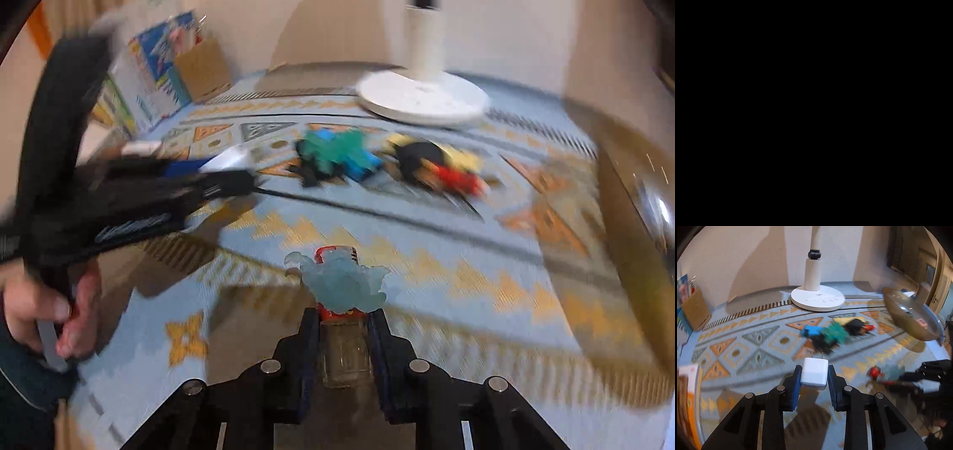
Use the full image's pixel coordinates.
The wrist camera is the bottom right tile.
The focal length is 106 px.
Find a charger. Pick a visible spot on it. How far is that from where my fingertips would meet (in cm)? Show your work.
Where the fingertips would meet: pixel (813, 368), depth: about 13.1 cm
Charger: pixel (814, 374), depth: about 9.8 cm
Forward = object depth - fingertip depth = 9.8 - 13.1 = -3.3 cm
Right of the fingertips: about 0.1 cm
Down from the fingertips: about -0.3 cm
Total distance = sqrt(forward^2 + right^2 + down^2) = sqrt((-3.3)^2 + 0.1^2 + (-0.3)^2) = 3.3 cm
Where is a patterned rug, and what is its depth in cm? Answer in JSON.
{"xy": [749, 346], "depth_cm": 17.1}
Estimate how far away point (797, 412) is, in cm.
11.1
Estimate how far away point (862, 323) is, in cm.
19.5
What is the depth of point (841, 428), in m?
0.097
